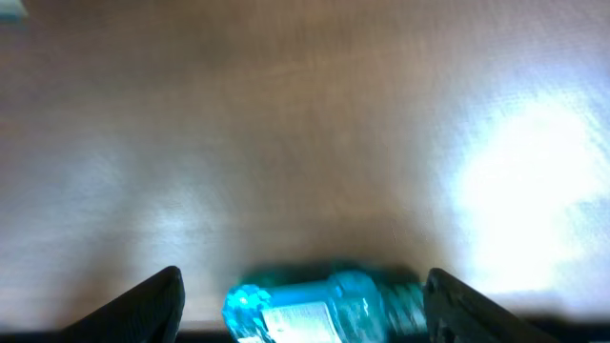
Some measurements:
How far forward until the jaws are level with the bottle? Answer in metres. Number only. 0.09
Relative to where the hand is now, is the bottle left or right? right
